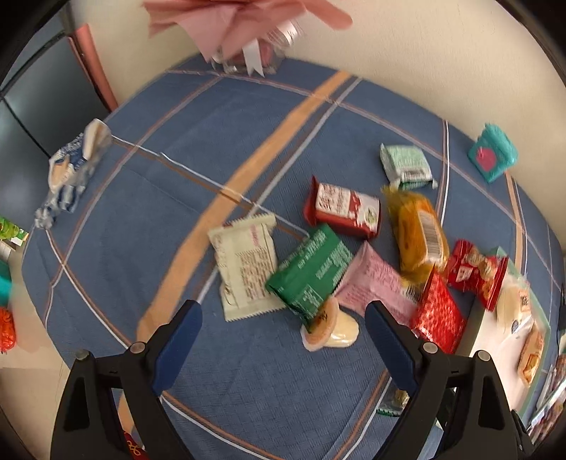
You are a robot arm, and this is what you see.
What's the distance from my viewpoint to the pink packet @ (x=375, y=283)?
Around 6.4 inches.
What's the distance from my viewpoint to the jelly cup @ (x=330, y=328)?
Around 5.7 inches.
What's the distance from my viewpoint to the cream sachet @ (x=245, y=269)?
Around 7.1 inches.
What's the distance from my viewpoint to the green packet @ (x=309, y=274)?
Around 6.5 inches.
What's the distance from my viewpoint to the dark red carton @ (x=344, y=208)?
Around 7.7 inches.
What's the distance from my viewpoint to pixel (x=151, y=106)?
Around 11.7 inches.
